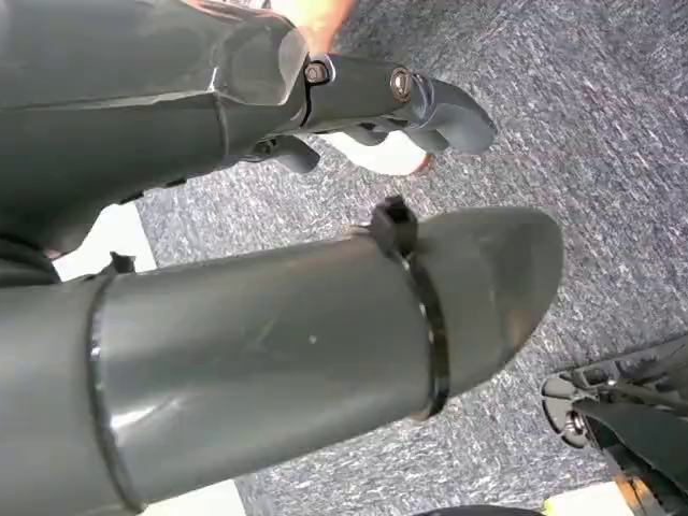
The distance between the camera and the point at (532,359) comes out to 0.626m.
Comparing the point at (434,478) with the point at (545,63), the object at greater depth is the point at (434,478).
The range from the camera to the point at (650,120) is 0.497m.
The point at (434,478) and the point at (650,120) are 0.624m apart.
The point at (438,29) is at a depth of 0.667m.
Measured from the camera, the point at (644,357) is 0.511m away.
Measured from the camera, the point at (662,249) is 0.500m away.
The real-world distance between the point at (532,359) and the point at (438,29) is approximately 0.497m.
